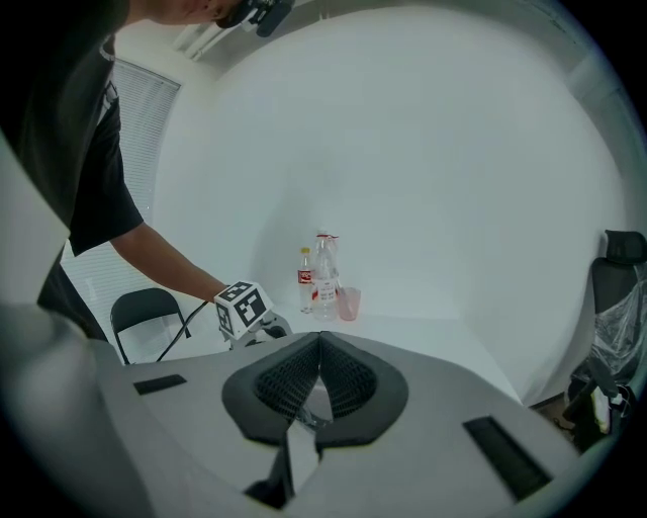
### How far does the camera sit from the spot at x=302, y=225 in cm?
Roughly 54.8 centimeters.

### Any idea how far the spot at x=302, y=225 is from the spot at x=382, y=212 in cm?
Roughly 27.8 centimeters.

### Taking depth into account, what's the distance between the spot at x=455, y=222 and the spot at x=216, y=136 in cm?
Roughly 121.1 centimeters.

